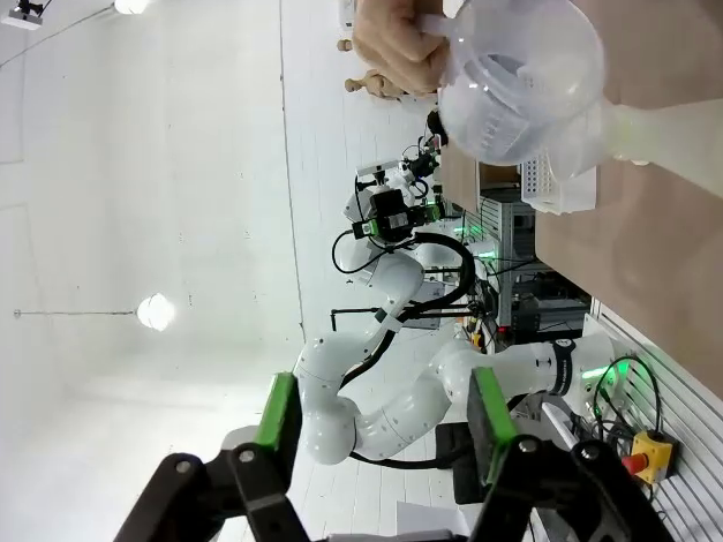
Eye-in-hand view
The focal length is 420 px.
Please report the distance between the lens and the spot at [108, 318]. Roughly 466.3 cm
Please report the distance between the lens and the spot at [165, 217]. Roughly 446.1 cm
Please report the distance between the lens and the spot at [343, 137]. Roughly 430.4 cm
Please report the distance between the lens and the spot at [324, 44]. Roughly 399.0 cm
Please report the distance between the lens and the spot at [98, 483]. Roughly 259.3 cm
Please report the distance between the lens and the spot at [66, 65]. Roughly 378.7 cm
